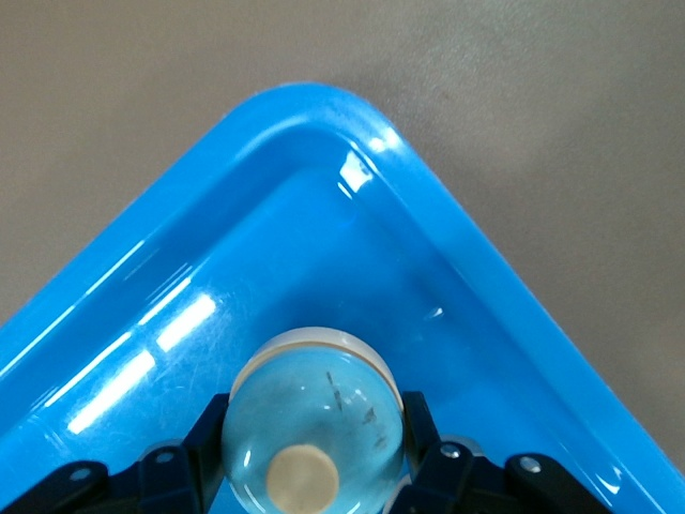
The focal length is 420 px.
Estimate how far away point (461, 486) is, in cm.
9.7
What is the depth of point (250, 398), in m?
0.127
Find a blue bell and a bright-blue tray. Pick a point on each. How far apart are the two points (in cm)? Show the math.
Blue bell: at (311, 422), depth ~ 12.1 cm
Bright-blue tray: at (353, 118), depth ~ 12.9 cm
Difference across the image ~ 9.2 cm
Depth difference = 12.9 - 12.1 = 0.8 cm
Straight-line distance = sqrt(difference across the image**2 + depth difference**2) = sqrt(9.2**2 + 0.8**2) = 9.2 cm
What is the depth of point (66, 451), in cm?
17.5
